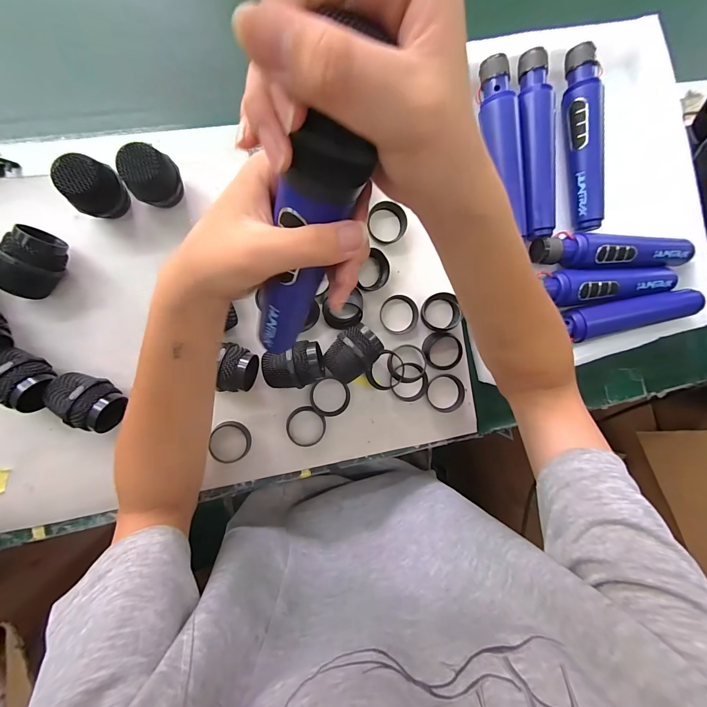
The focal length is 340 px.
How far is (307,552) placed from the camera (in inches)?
15.65

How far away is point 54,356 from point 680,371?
755 mm

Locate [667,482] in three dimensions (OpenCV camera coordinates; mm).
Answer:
(566, 231, 614)

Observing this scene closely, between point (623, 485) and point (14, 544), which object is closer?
point (623, 485)

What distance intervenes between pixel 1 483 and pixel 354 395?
1.198ft

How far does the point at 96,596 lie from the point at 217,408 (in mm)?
173

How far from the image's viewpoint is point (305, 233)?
0.16 meters

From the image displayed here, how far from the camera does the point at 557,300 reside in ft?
1.21

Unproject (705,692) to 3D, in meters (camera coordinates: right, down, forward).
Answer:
(0.164, 0.157, 0.158)

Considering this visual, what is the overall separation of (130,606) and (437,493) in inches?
11.56

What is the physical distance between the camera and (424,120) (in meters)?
0.12

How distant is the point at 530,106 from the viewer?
36.0 cm

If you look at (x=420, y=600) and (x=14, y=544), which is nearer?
(x=420, y=600)

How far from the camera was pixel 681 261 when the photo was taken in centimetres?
39.6

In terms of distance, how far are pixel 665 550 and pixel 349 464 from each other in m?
0.27

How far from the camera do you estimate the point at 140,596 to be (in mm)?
232

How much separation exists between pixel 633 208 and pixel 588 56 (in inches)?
11.49

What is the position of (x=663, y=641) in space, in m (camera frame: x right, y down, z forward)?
(0.162, 0.151, 0.179)

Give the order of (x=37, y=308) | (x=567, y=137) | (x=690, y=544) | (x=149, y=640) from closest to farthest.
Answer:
(x=149, y=640)
(x=37, y=308)
(x=567, y=137)
(x=690, y=544)

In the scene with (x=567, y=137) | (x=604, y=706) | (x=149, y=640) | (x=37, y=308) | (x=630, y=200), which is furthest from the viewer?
(x=630, y=200)

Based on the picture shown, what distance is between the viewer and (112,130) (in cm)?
35.6

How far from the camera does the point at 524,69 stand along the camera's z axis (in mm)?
365

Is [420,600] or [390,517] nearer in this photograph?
[420,600]
